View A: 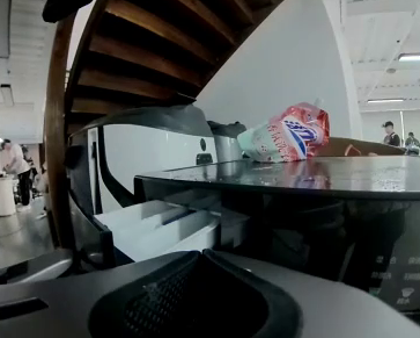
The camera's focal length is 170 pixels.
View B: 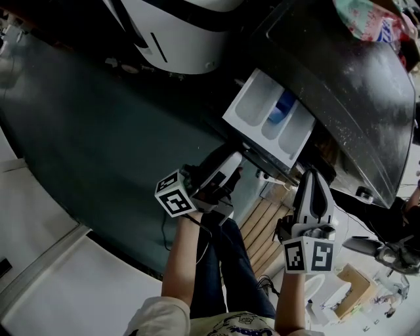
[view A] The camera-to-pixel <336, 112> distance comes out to 1.309 metres.
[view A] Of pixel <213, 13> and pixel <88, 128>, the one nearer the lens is pixel <88, 128>.
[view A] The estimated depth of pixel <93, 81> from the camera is 1.149 metres.
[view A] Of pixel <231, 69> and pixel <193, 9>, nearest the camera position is pixel <193, 9>.
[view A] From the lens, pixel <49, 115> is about 1.120 metres away.
